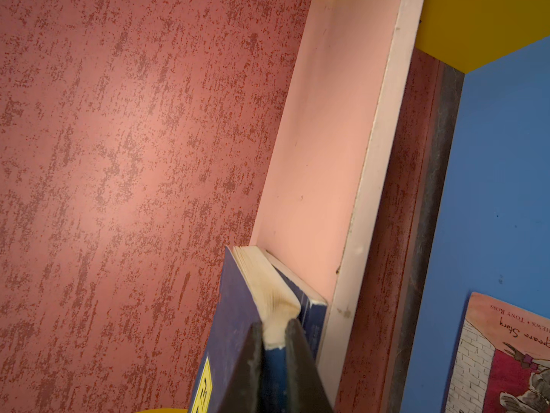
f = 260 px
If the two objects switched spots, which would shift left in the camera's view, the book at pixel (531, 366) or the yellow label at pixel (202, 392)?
the book
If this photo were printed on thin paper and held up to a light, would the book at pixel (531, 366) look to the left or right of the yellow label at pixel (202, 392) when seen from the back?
left
